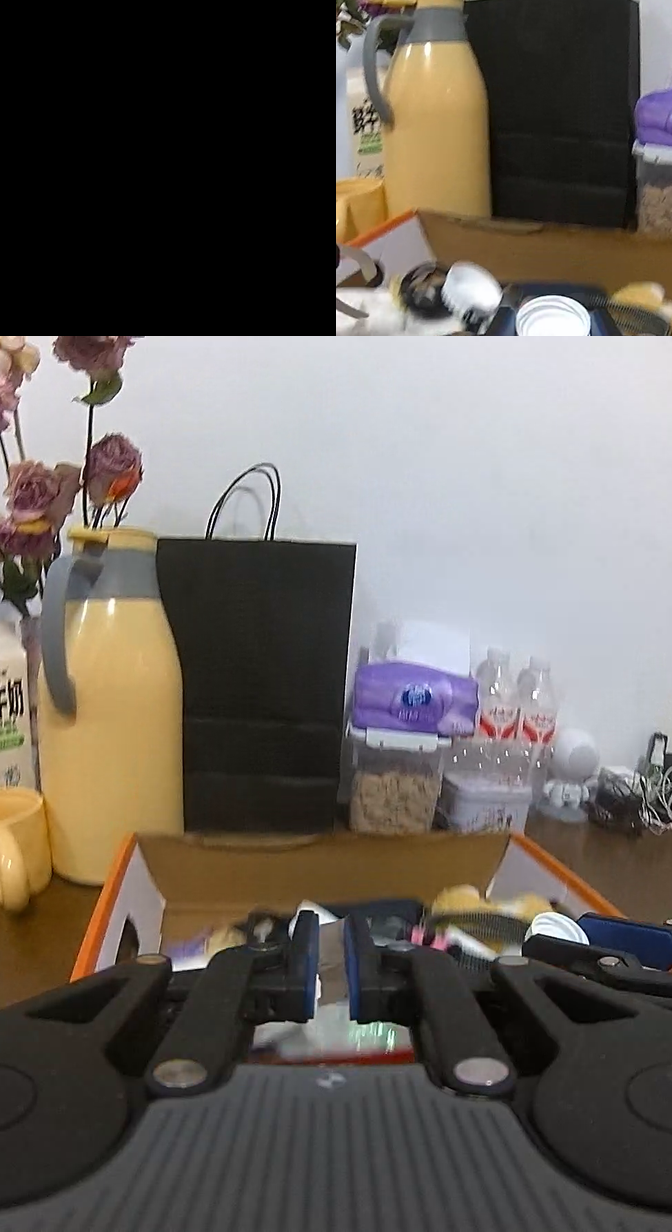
Q1. The white plastic cap @ (552, 329) is how far from the camera?
1) 45.4 centimetres
2) 24.0 centimetres
3) 12.7 centimetres
A1. 3

Q2. If you stretched a string from the surface at (659, 42) straight to the white plastic cap @ (552, 329), how long would it be?
1) 94.3 centimetres
2) 55.4 centimetres
A2. 2

Q3. I'd like the distance from the camera to the surface at (472, 225).
1) 41.8 centimetres
2) 20.6 centimetres
3) 10.1 centimetres
A3. 1

Q4. How much is the distance from the surface at (607, 330) to the surface at (523, 23)?
1) 18.2 centimetres
2) 87.2 centimetres
3) 51.7 centimetres
4) 30.7 centimetres
A4. 3

Q5. Check which of the surface at (500, 194) and the surface at (607, 330) is farther from the camera.
1) the surface at (500, 194)
2) the surface at (607, 330)
A5. 1

Q6. Distance from camera: which is greater, the surface at (398, 162) or the surface at (593, 237)?
1) the surface at (398, 162)
2) the surface at (593, 237)
A6. 1

Q7. distance the surface at (398, 162) and the surface at (472, 225)
1) 29.3 centimetres
2) 14.0 centimetres
A7. 2

